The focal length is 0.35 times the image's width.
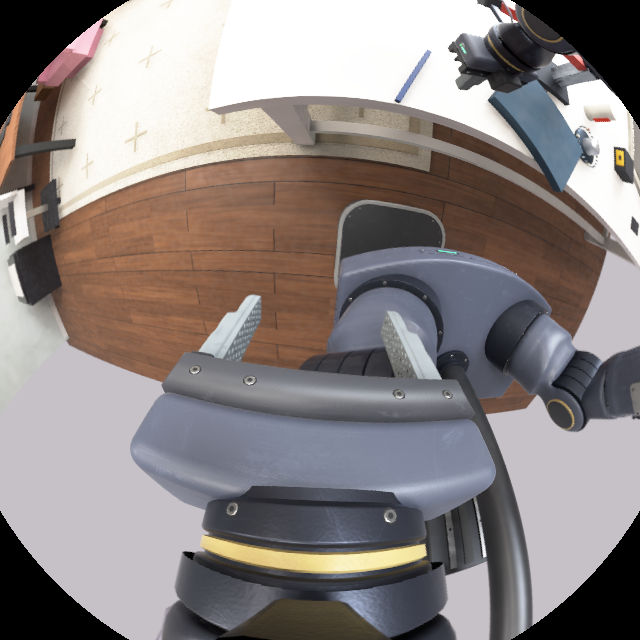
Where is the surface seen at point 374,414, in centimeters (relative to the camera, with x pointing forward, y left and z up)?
(6.3, -1.7, -2.9)

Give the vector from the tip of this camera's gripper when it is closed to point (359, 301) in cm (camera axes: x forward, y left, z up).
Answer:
(11.2, -4.7, 1.9)

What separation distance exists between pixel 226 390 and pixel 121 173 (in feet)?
6.283

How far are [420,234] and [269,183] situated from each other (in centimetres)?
78.4

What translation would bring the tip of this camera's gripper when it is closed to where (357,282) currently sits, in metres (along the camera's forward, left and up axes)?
(0.148, -0.051, 0.049)

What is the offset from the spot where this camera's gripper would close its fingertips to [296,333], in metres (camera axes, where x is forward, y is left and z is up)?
(1.303, 0.156, -0.092)

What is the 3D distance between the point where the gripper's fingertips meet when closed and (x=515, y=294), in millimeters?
365

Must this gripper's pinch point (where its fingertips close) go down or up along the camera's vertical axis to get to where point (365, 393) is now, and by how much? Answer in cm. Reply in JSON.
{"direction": "down", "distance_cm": 2.8}

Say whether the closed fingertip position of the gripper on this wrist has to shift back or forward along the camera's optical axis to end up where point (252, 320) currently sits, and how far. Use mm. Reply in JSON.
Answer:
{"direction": "back", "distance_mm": 22}

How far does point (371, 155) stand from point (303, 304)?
92.4cm

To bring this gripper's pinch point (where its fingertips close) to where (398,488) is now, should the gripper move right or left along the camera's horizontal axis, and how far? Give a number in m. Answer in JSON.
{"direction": "right", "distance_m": 0.017}

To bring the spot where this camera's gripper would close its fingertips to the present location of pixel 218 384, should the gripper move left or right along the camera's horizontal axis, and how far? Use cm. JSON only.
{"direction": "left", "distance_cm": 3.5}

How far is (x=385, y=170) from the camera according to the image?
0.912 m

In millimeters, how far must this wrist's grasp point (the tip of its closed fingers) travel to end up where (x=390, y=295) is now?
128

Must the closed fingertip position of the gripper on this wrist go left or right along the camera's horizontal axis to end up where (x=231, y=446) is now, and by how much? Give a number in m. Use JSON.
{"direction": "left", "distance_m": 0.024}

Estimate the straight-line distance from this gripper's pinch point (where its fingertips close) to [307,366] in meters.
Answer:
0.060

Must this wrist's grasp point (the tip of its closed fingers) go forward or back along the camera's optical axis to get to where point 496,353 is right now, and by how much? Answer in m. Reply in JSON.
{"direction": "forward", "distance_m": 0.154}

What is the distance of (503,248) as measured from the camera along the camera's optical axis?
1.013 m

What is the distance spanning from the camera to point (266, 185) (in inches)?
39.39

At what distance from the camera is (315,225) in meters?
1.100
